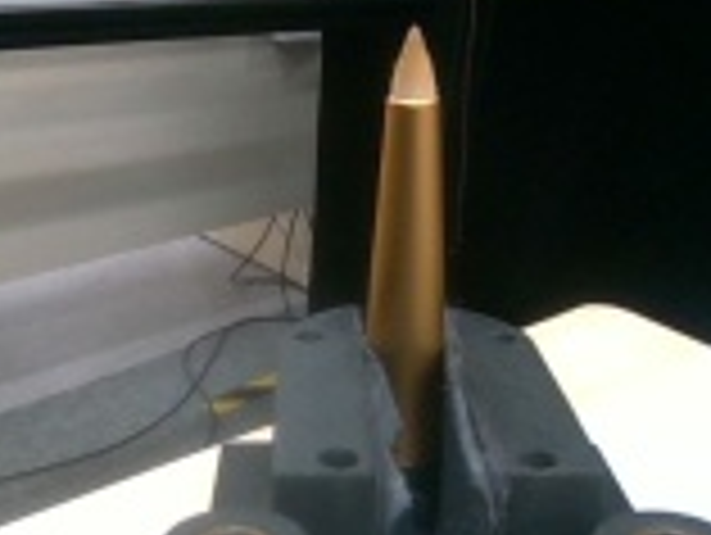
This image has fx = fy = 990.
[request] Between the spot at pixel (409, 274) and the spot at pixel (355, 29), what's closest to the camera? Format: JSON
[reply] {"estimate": "spot at pixel (409, 274)"}
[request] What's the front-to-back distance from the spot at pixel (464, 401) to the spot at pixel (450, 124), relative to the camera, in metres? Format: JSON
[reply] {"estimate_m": 1.39}
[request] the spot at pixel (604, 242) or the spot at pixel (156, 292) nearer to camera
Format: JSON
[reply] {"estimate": "spot at pixel (604, 242)"}
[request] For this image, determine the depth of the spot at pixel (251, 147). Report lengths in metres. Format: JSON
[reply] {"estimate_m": 1.83}
